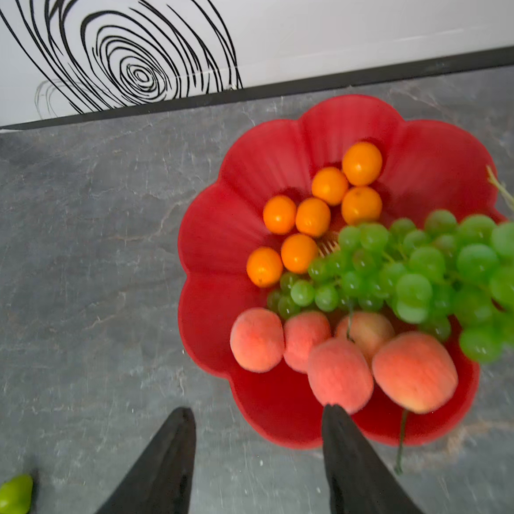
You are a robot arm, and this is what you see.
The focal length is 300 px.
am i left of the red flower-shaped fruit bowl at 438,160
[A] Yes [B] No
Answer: A
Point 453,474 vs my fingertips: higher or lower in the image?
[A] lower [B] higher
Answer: A
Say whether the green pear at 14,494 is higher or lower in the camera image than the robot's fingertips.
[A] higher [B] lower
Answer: B
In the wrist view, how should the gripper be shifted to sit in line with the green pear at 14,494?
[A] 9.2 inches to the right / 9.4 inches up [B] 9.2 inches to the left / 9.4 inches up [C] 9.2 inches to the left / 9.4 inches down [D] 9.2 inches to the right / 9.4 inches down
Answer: C
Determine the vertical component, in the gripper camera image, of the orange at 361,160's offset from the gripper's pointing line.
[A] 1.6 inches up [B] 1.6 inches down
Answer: A
